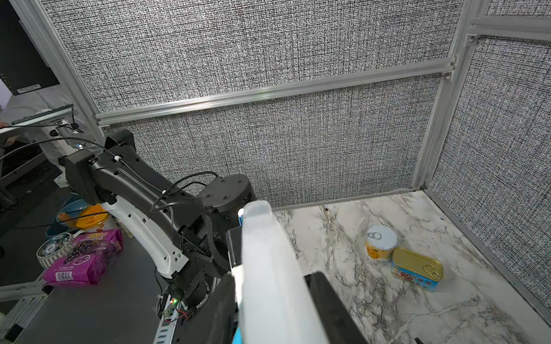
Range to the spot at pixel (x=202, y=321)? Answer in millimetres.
67mm
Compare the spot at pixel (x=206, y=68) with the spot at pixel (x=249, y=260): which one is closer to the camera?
The spot at pixel (x=249, y=260)
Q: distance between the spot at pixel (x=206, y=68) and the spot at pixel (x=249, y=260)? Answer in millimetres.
589mm
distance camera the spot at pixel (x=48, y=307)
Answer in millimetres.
591mm
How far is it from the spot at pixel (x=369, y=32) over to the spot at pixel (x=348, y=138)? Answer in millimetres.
281mm
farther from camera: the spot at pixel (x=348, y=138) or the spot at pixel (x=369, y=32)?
The spot at pixel (x=348, y=138)
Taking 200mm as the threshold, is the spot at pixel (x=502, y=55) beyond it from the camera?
Yes
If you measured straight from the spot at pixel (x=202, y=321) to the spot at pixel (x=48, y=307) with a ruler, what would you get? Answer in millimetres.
852mm
